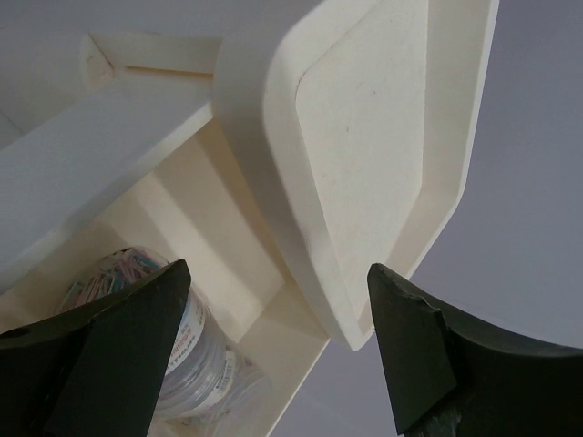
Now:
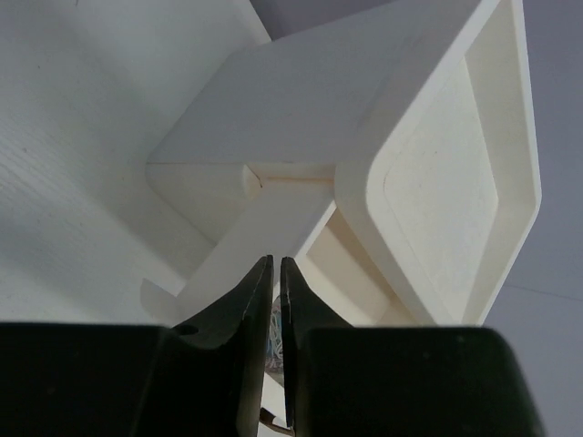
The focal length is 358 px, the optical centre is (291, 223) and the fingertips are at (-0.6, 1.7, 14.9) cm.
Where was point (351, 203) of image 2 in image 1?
[237, 107]
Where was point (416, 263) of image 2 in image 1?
[322, 231]
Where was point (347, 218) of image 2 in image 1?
[229, 135]
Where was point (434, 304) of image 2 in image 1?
[337, 292]
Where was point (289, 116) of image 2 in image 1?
out of view
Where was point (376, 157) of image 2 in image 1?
[290, 34]
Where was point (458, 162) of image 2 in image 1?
[394, 122]
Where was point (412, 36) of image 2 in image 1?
out of view
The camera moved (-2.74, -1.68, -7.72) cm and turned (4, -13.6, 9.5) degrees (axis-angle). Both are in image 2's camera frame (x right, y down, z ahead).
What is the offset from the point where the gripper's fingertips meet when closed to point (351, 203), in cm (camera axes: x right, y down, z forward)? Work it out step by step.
In image 1: (237, 107)
Lens distortion: small
Without the rotation = (237, 107) rotated by (-4, 13.6, -9.5) degrees = (307, 139)
Parallax in y = 139 − 203 = -64 px
Pixels from centre = 139 − 223 = -84 px
Depth = (focal length × move down − pixels from centre × move ahead) / parallax = (358 × (-1.68) − (-84) × (-7.72)) / (-64) = (-601.44 − 648.48) / (-64) = -1249.92 / (-64) = 19.5 cm
Right of the camera = (x − centre x) × depth / focal length = (351 − 291) × 19.5 / 358 = 3.3 cm
Down from the camera = (y − centre y) × depth / focal length = (203 − 223) × 19.5 / 358 = -1.1 cm
From the fingertips = (right, down, depth) − fingertips = (3.3, -1.1, 19.5) − (-0.6, 1.7, 14.9) = (3.9, -2.8, 4.6) cm
Would the fingertips close on that exact spot? no
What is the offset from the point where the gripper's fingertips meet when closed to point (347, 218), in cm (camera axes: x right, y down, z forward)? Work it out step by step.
In image 1: (229, 135)
Lens distortion: small
Without the rotation = (229, 135) rotated by (-4, 13.6, -9.5) degrees = (303, 166)
Parallax in y = 166 − 218 = -52 px
Pixels from centre = 166 − 223 = -57 px
Depth = (focal length × move down − pixels from centre × move ahead) / parallax = (358 × (-1.68) − (-57) × (-7.72)) / (-52) = (-601.44 − 440.04) / (-52) = -1041.48 / (-52) = 20.0 cm
Right of the camera = (x − centre x) × depth / focal length = (347 − 291) × 20.0 / 358 = 3.1 cm
Down from the camera = (y − centre y) × depth / focal length = (218 − 223) × 20.0 / 358 = -0.3 cm
From the fingertips = (right, down, depth) − fingertips = (3.1, -0.3, 20.0) − (-0.6, 1.7, 14.9) = (3.7, -2.0, 5.1) cm
Would the fingertips close on that exact spot? no
